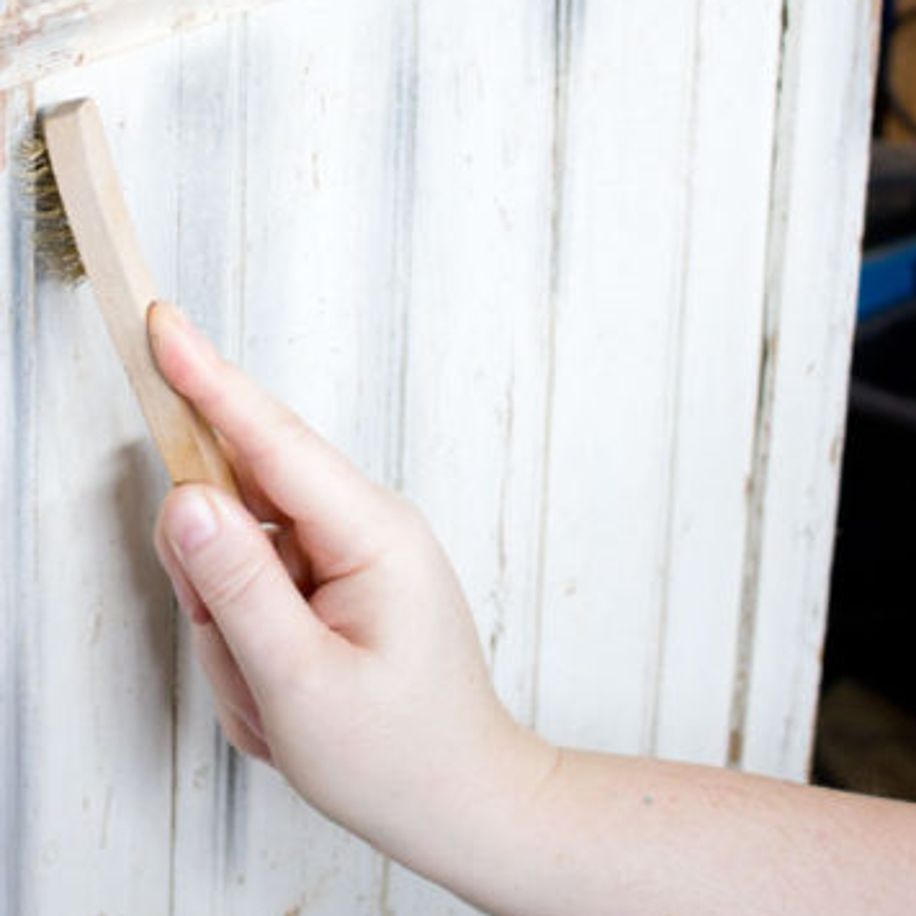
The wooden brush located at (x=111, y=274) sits 105.8 cm from the camera.
